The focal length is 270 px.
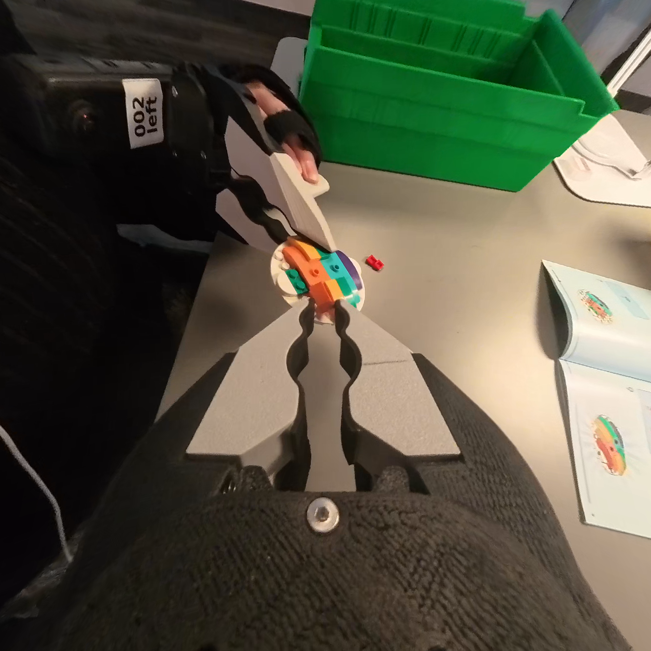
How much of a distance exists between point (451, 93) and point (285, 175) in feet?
0.654

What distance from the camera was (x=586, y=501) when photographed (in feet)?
0.666

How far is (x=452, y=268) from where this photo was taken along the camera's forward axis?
0.280 m

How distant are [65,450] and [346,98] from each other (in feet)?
1.179

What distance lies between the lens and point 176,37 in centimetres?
169.7

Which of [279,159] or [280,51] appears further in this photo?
[280,51]

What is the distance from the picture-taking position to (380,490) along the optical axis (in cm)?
5.7

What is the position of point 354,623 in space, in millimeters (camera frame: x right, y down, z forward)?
(4, 42, 39)

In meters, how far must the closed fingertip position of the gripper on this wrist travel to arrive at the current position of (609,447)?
0.266

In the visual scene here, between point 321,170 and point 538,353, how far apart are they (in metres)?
0.293

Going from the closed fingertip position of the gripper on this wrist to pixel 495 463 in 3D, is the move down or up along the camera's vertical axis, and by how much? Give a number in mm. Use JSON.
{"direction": "down", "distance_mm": 45}

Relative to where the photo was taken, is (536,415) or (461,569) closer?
(461,569)

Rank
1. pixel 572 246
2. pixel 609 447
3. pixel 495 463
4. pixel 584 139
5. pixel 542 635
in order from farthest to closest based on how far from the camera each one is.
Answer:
pixel 584 139 > pixel 572 246 > pixel 609 447 > pixel 495 463 > pixel 542 635

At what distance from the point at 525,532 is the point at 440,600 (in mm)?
23

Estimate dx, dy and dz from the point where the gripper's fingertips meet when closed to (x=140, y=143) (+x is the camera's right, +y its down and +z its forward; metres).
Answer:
(-0.128, -0.113, 0.037)

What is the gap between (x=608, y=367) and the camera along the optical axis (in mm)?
248

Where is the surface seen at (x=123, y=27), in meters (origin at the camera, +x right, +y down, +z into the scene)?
(-1.225, -1.812, 1.660)

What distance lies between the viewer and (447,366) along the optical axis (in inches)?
9.23

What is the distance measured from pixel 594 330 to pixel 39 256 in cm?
41.3

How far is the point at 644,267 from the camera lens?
318mm

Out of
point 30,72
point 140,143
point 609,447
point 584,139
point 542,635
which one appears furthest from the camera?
point 584,139

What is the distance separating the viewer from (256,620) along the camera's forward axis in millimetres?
39

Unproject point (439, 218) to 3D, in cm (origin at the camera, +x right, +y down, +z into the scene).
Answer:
(12.9, -12.1, 30.8)

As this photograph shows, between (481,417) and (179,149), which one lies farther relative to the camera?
(179,149)

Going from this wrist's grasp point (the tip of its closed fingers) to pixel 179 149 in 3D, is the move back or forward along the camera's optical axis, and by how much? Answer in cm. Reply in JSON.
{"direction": "forward", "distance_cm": 4.8}

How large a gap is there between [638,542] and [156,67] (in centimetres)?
47.4

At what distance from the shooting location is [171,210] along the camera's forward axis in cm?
31.1
